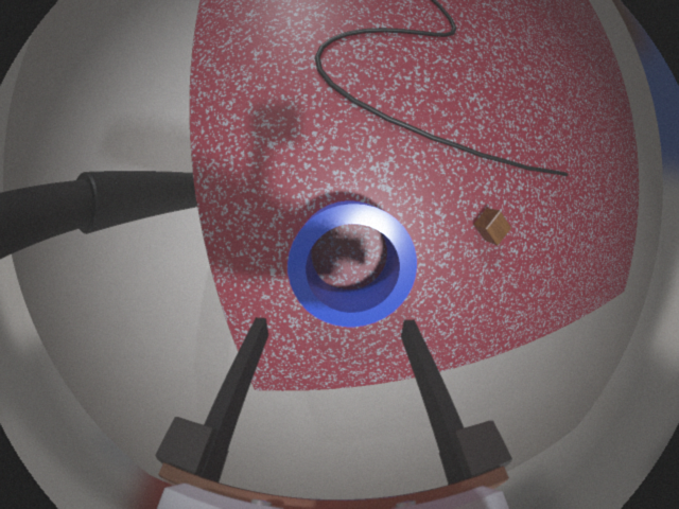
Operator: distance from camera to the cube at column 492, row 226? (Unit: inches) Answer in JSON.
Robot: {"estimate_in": 7.9}
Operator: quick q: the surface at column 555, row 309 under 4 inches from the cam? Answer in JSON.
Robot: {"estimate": false}
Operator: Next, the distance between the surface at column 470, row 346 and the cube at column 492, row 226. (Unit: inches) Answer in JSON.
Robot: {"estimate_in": 6.8}
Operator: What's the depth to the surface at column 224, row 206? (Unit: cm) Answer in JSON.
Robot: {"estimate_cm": 21.6}
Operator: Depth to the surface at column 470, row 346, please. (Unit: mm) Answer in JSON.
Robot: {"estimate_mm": 272}
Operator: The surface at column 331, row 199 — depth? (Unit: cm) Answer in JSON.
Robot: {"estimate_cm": 21.7}
